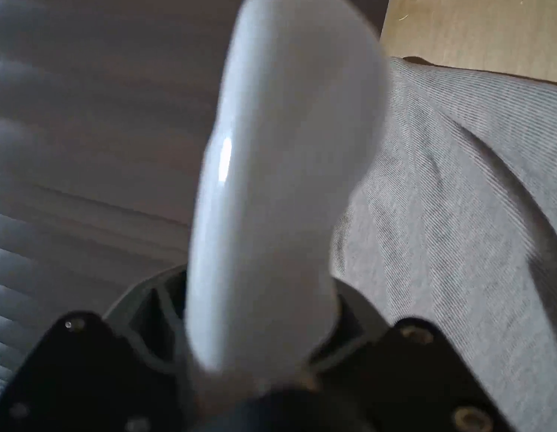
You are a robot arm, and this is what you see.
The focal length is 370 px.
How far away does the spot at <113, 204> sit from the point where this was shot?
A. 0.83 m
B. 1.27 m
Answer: B. 1.27 m
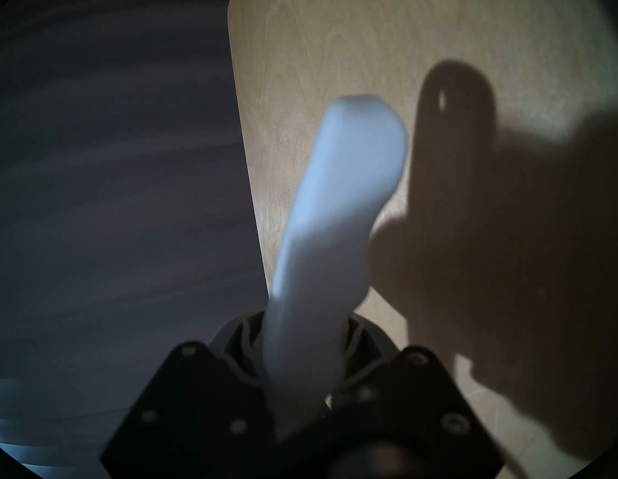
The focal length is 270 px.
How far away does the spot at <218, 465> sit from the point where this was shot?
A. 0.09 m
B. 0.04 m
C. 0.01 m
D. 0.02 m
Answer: B. 0.04 m
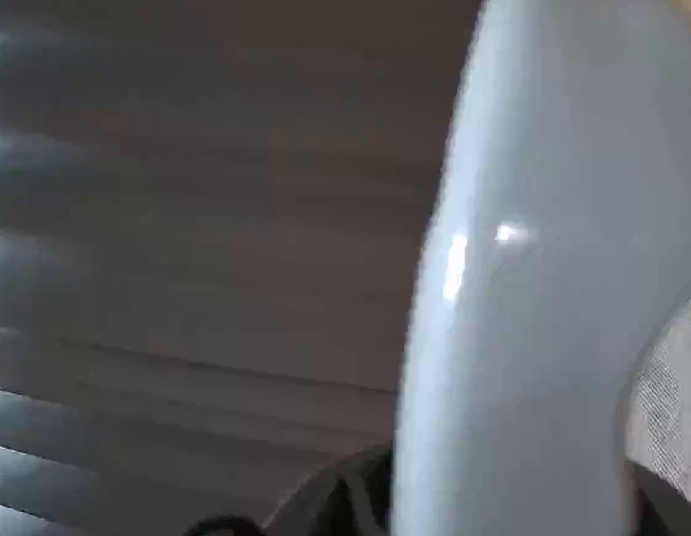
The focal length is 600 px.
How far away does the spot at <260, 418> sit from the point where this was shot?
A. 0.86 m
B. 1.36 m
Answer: B. 1.36 m
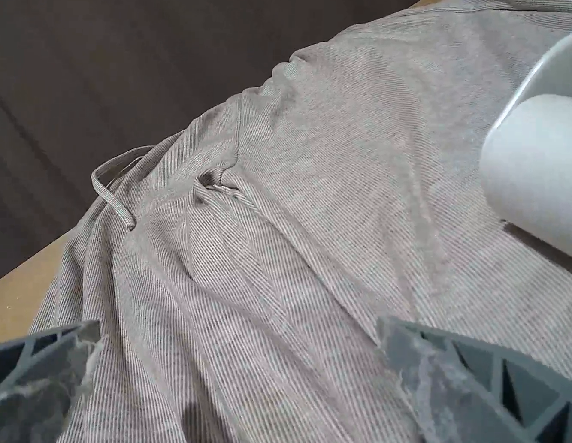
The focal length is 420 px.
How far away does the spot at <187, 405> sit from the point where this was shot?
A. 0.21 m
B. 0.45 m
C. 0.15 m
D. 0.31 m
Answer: C. 0.15 m
